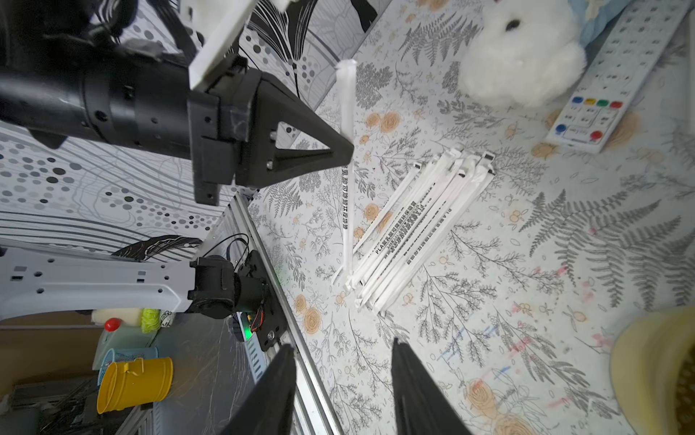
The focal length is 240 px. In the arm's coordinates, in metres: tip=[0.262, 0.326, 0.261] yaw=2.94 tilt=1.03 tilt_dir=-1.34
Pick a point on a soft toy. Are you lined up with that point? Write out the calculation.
Soft toy: pixel (525, 58)
Where the gripper would land if it went straight down: (465, 345)
Gap right in the picture ≈ 0.119 m
Gap up in the picture ≈ 0.255 m
Picture right, in the arm's axes = (cos(yaw), sin(yaw)) = (cos(2.94), sin(2.94)) = (-0.980, 0.200)
Picture up, in the arm's axes = (-sin(yaw), cos(yaw)) = (-0.200, -0.980)
Move = gap right × picture right + gap up × picture up = 0.119 × (-0.980, 0.200) + 0.255 × (-0.200, -0.980) = (-0.168, -0.226) m
Target = tip + move = (0.262, 0.326) + (-0.168, -0.226) = (0.094, 0.100) m
Distance to move = √((-0.168)² + (-0.226)²) = 0.282 m
Lined up (within 0.02 m)? 0.282 ≥ 0.02, so no
